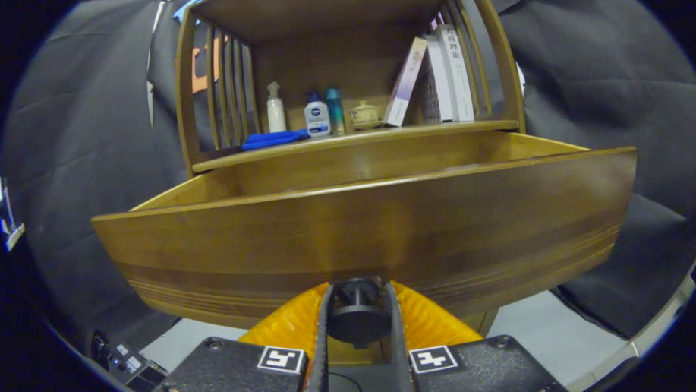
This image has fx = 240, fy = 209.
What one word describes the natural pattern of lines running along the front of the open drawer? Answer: Grain
From where this photo was taken, how far away is the white pump bottle seen at (275, 109)? Reply in plain English. Answer: Looking through the camera, the white pump bottle seen at (275, 109) is about 60.4 centimetres away.
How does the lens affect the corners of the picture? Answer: The corners are dark because of the wide, fisheye-style view.
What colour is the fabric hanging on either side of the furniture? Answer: Black or dark grey
